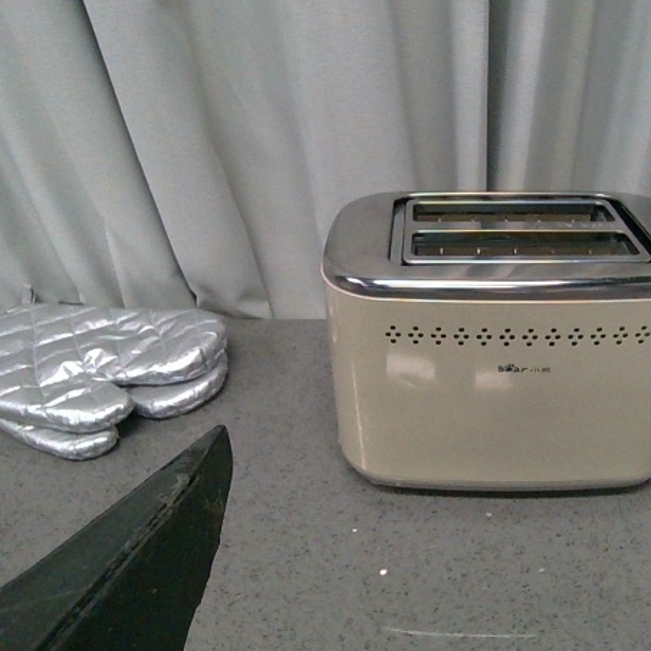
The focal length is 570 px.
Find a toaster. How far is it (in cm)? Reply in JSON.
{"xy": [518, 335], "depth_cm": 33.7}
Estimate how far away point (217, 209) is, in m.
0.56
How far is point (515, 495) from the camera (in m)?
0.42
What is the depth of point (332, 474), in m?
0.44
